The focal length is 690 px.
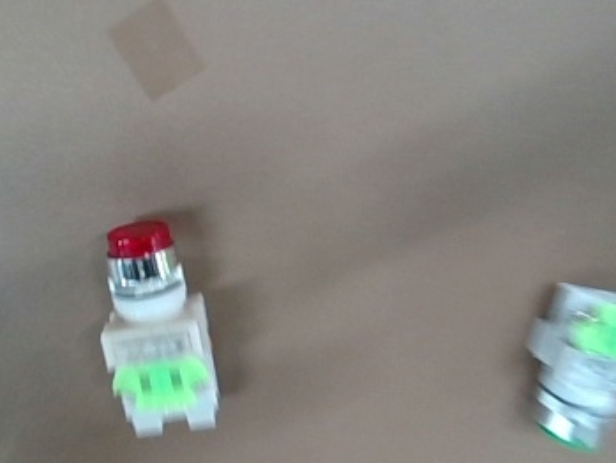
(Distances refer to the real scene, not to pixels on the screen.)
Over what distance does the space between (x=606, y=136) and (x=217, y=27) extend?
0.503ft

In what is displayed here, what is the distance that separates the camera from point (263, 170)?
0.264m

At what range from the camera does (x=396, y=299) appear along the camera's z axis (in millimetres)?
283

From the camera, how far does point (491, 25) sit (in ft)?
0.839

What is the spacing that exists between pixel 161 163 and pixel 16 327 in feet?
0.303

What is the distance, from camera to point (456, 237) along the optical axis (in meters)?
0.278

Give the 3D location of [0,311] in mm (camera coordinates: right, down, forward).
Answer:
(-125, 33, 271)

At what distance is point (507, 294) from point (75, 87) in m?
0.189

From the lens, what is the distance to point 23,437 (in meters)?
0.287

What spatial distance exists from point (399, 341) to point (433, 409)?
0.120ft

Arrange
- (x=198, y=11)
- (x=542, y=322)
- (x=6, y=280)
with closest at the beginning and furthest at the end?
1. (x=198, y=11)
2. (x=6, y=280)
3. (x=542, y=322)

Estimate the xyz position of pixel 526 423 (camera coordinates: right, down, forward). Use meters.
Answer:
(0.097, 0.085, 0.304)

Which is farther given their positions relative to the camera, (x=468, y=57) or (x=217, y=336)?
(x=217, y=336)

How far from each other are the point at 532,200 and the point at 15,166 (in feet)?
0.660

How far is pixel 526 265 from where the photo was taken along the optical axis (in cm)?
28.3

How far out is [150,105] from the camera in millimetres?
253

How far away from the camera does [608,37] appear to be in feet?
0.855

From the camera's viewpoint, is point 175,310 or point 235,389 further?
point 235,389

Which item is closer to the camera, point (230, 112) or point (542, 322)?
point (230, 112)

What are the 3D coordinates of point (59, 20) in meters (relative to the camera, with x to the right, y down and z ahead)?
(-0.089, -0.075, 0.242)

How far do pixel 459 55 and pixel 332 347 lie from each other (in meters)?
0.125

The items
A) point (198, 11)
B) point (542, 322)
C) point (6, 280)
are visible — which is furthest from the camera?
point (542, 322)

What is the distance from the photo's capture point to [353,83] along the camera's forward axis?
0.845 ft
